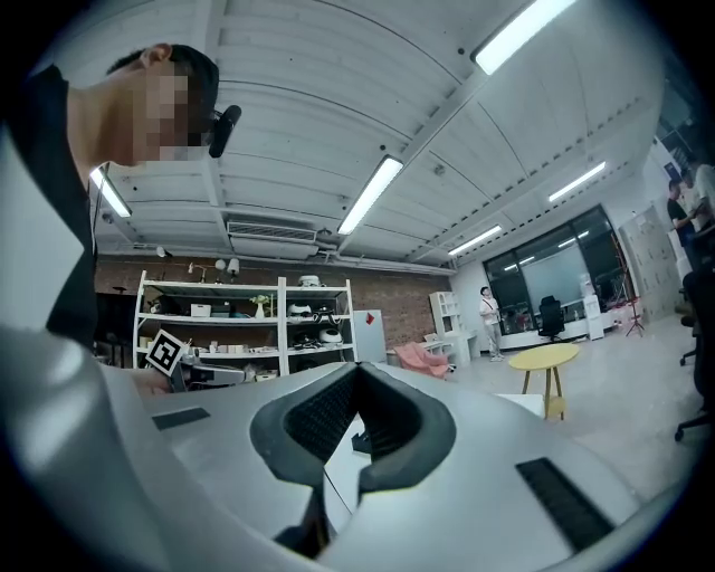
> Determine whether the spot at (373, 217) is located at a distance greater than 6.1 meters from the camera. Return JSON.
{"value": false}
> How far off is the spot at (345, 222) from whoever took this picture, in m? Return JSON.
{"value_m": 2.075}
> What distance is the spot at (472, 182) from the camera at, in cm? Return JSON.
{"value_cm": 199.6}
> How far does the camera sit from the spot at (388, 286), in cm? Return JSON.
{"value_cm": 393.6}
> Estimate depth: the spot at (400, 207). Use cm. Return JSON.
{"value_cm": 250.5}
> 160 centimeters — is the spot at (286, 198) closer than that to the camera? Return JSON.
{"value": false}
